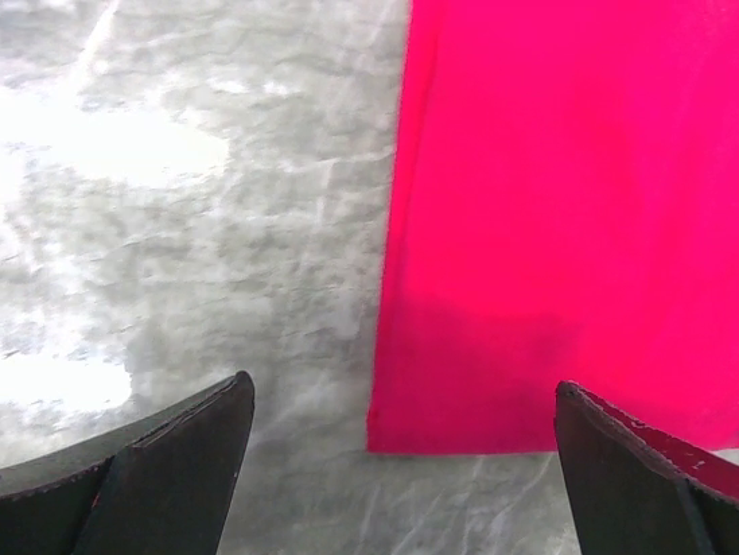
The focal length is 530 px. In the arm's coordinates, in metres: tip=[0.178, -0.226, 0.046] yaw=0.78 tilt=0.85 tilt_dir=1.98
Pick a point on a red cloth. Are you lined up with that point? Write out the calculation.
Red cloth: at (622, 201)
Where the gripper would land if lowered vertically: (365, 366)
Offset right in the image ≈ 0.097 m
Offset up in the image ≈ 0.061 m
Image right, in the arm's axes = (cos(yaw), sin(yaw)) = (cos(0.78), sin(0.78)) = (0.711, 0.703)
Image up, in the arm's axes = (-sin(yaw), cos(yaw)) = (-0.703, 0.711)
Move = offset right × image right + offset up × image up = 0.097 × (0.711, 0.703) + 0.061 × (-0.703, 0.711) = (0.026, 0.112) m
New position = tip + move = (0.178, -0.226) + (0.026, 0.112) = (0.204, -0.114) m
Length of the move = √(0.026² + 0.112²) = 0.115 m
Lined up (within 0.02 m)? 0.115 ≥ 0.02, so no
